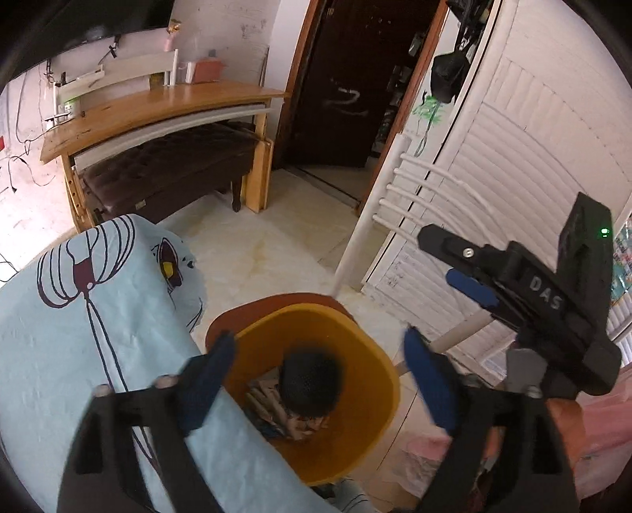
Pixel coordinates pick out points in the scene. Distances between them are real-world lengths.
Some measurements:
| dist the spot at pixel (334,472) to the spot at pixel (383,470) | 768 millimeters. |
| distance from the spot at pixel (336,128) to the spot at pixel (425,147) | 1168 millimeters. |
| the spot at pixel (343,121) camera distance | 1763 millimeters. |
